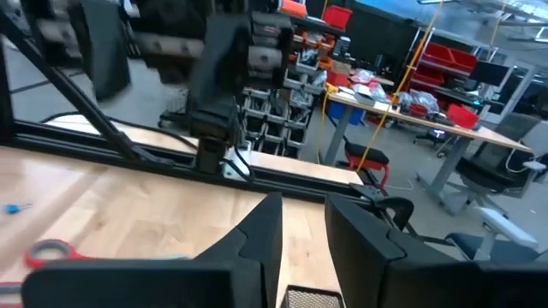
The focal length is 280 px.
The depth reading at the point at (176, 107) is 266 centimeters.
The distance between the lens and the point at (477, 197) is 262 centimeters.
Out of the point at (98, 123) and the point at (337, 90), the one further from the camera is the point at (337, 90).
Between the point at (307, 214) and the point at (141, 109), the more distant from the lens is the point at (141, 109).
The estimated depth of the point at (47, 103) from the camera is 239 centimeters.
